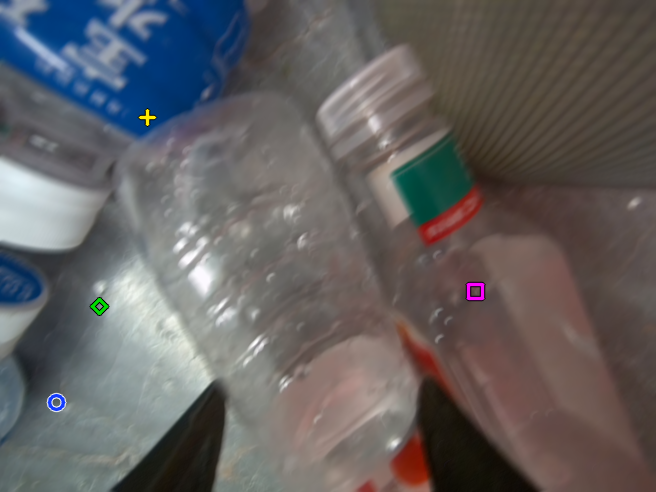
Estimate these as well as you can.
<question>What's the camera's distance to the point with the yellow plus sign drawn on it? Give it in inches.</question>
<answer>2.7</answer>
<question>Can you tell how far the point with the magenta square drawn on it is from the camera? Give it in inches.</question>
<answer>3.9</answer>
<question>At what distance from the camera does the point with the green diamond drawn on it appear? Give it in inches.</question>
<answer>4.6</answer>
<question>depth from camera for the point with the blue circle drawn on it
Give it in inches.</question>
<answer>4.7</answer>
